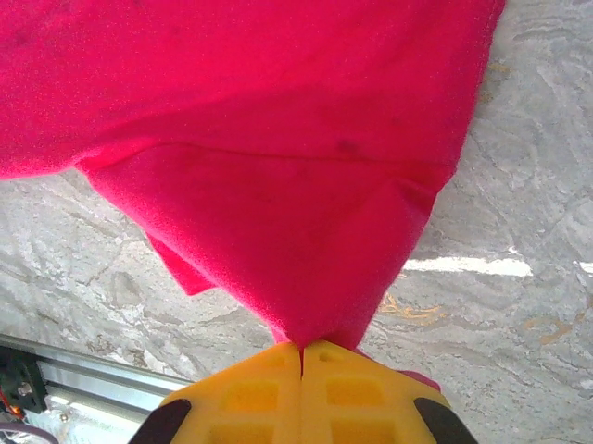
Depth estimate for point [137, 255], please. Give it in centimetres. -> Depth: 25.4 cm.
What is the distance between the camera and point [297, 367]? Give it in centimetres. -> The depth is 7.6 cm.
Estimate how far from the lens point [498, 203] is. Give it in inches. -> 6.0 in or so.
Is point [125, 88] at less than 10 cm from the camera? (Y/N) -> N
